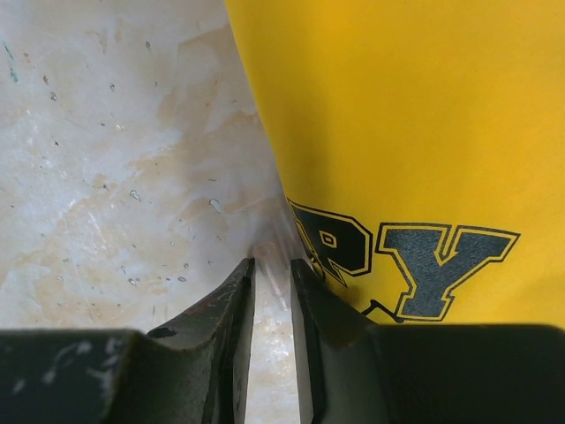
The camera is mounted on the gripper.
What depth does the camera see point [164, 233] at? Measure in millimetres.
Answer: Around 140 millimetres
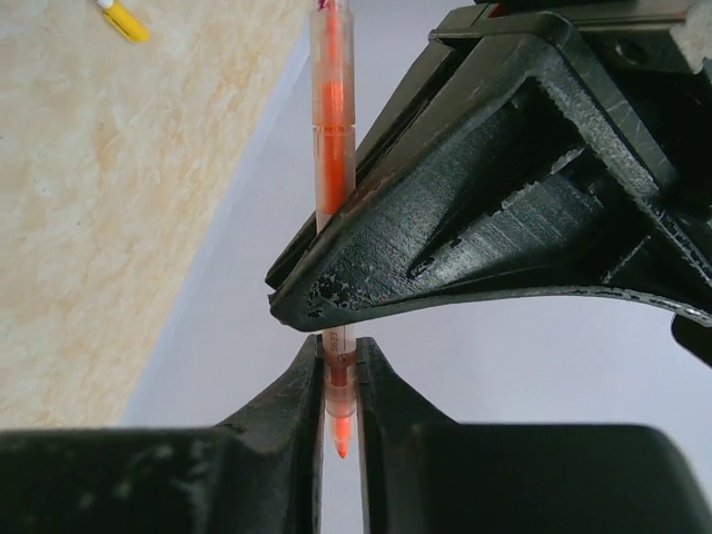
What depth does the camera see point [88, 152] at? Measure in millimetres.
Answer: Around 347 millimetres
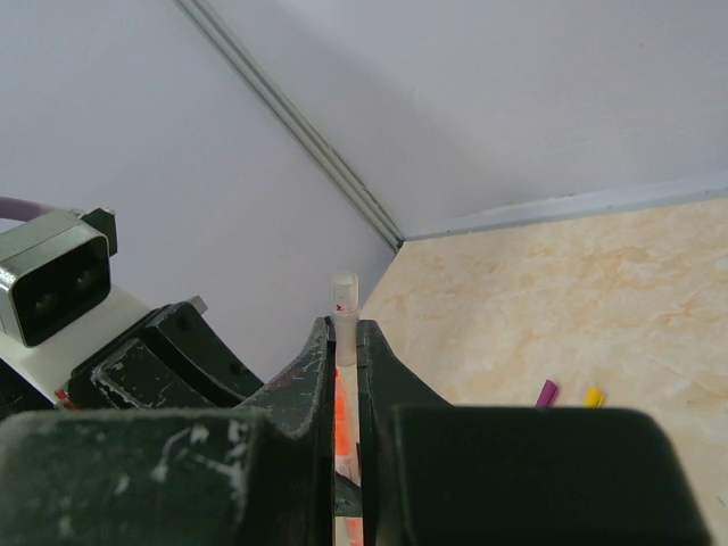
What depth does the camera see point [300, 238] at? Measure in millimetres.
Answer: Around 858 millimetres
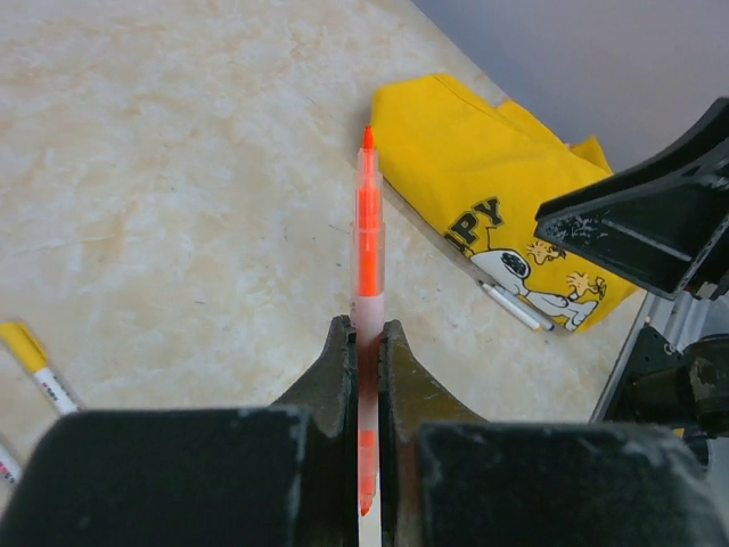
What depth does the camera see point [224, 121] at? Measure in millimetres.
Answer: Around 448 millimetres
